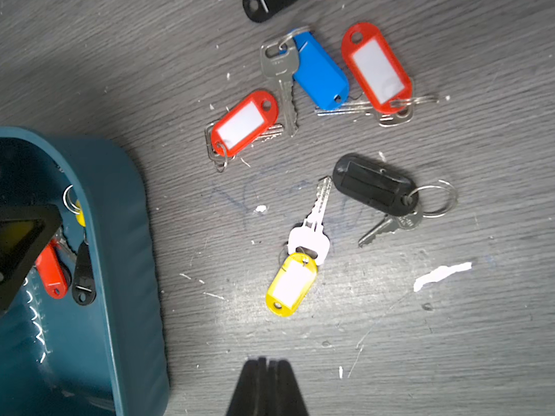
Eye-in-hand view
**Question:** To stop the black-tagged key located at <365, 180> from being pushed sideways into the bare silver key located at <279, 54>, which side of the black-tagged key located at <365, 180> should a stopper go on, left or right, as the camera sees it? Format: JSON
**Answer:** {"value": "left"}

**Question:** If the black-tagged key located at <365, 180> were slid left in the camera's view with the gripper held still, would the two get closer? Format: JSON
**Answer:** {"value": "yes"}

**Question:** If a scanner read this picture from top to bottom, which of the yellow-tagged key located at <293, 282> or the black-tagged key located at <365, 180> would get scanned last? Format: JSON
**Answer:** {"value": "the yellow-tagged key"}

